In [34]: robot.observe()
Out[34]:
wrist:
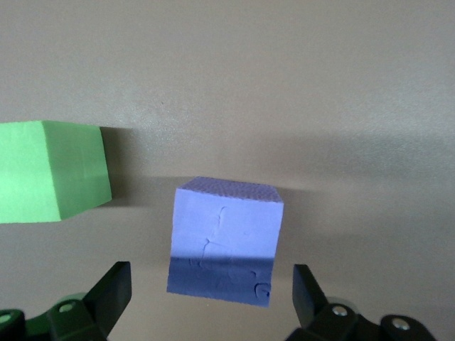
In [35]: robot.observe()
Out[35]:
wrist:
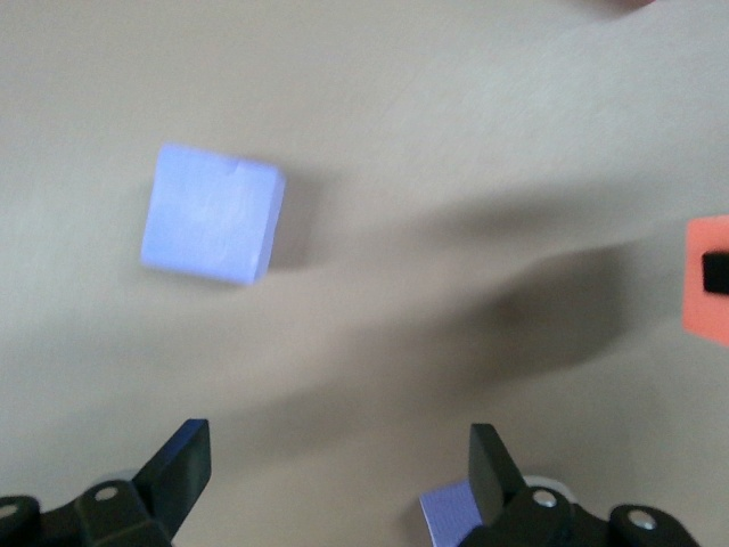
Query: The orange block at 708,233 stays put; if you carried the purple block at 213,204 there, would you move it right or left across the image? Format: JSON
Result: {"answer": "right"}
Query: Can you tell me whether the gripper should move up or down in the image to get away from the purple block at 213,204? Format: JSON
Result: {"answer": "down"}
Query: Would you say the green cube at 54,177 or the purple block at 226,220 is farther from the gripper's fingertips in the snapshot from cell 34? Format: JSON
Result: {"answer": "green cube"}
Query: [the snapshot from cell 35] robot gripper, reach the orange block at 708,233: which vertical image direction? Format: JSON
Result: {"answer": "up"}
